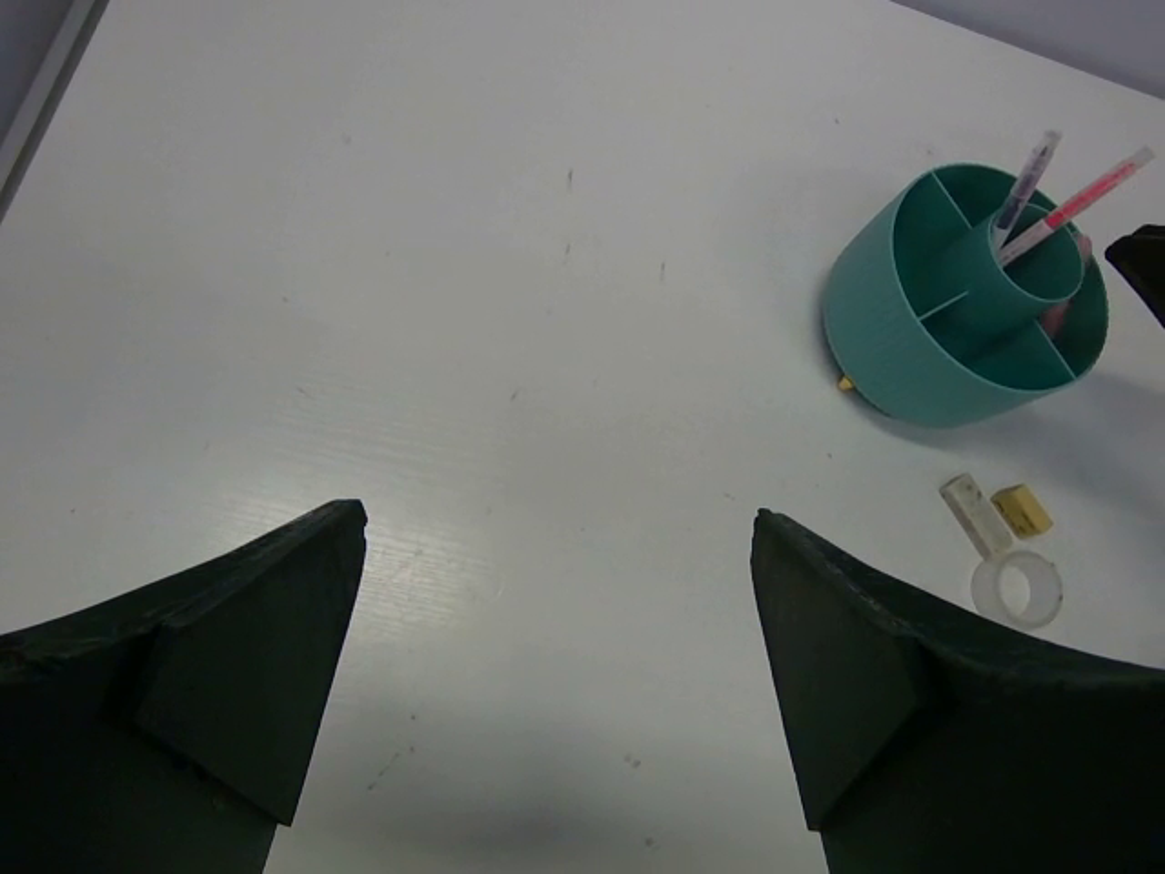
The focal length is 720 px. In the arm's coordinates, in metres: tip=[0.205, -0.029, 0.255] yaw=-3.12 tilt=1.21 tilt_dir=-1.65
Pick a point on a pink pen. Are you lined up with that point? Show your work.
Pink pen: pixel (1131, 164)
Where the gripper would land if lowered straight down: (455, 614)
Offset right in the image ≈ 0.319 m
Offset up in the image ≈ 0.223 m
Image right, in the arm's axes = (cos(yaw), sin(yaw)) = (cos(-3.12), sin(-3.12)) = (-1.000, -0.022)
Image up, in the arm's axes = (-sin(yaw), cos(yaw)) = (0.022, -1.000)
Move = offset right * image right + offset up * image up = 0.319 * (-1.000, -0.022) + 0.223 * (0.022, -1.000) = (-0.314, -0.230) m
Goal = tip + move = (0.205, -0.029) + (-0.314, -0.230) = (-0.109, -0.259) m
Distance to move = sqrt((-0.314)^2 + (-0.230)^2) = 0.389 m
Lined up (within 0.02 m)? 0.389 >= 0.02, so no
